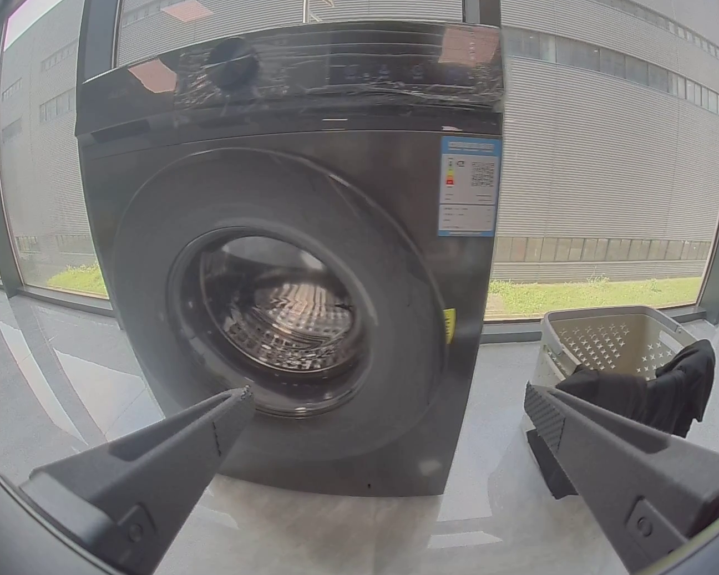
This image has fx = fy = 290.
Checking: how far is the surface at (396, 489) from my camera right now, in cm? Just the number.
55.6
what is distance of the surface at (563, 121) to the camera
In cm, please. Just the number.
74.8
Between the surface at (313, 173) and the surface at (645, 276), which is at greater depth?
surface at (645, 276)
From this vantage point, how far off is the surface at (145, 249), in cm? Just the number.
33.8
Report the depth value at the surface at (498, 424). In cm, please. Just the number.
73.9
Judging from the image, how far is the surface at (145, 249) from the surface at (313, 173), in cm? Just the number.
25.6
